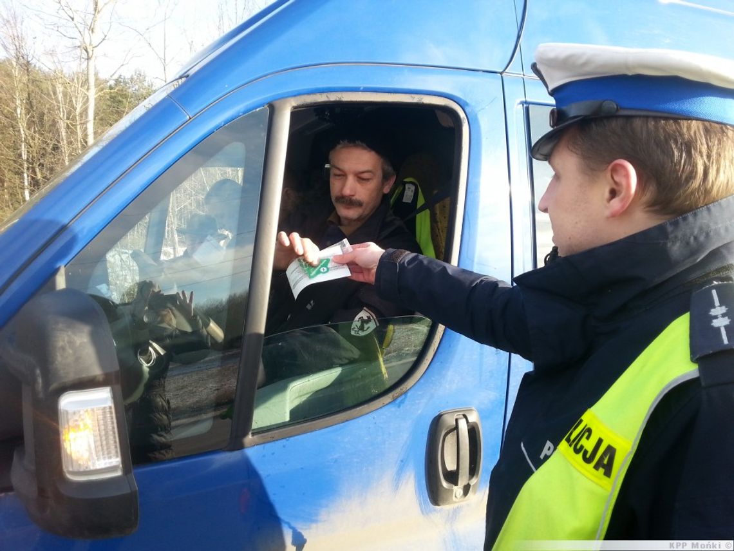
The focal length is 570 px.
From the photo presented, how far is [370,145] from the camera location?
8.10 feet

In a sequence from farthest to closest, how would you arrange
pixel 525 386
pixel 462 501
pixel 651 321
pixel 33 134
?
pixel 33 134 → pixel 462 501 → pixel 525 386 → pixel 651 321

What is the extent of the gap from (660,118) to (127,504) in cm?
112

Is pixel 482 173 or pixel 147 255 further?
pixel 482 173

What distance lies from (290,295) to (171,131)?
3.13ft

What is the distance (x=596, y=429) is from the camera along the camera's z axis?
0.82 m

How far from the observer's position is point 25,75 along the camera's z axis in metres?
14.5

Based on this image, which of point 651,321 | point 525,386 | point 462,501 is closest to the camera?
point 651,321

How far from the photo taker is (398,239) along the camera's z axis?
2258 millimetres

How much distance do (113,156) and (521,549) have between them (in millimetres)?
1120

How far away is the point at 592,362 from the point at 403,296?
2.10 ft

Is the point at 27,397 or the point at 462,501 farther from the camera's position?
the point at 462,501

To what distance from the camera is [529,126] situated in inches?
69.2

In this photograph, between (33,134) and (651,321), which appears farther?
(33,134)

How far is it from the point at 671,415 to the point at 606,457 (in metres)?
0.10

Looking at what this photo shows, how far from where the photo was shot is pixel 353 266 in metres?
1.81

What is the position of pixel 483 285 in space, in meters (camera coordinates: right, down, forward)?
(0.29, 0.03, 1.42)

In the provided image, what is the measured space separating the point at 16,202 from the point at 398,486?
17.1m

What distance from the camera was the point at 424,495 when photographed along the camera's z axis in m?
1.56

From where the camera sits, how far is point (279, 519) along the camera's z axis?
1.40 metres

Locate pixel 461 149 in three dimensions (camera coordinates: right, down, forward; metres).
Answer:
(0.28, -0.37, 1.66)

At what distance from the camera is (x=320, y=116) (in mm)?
2412

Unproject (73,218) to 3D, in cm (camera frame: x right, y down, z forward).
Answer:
(-62, -12, 121)
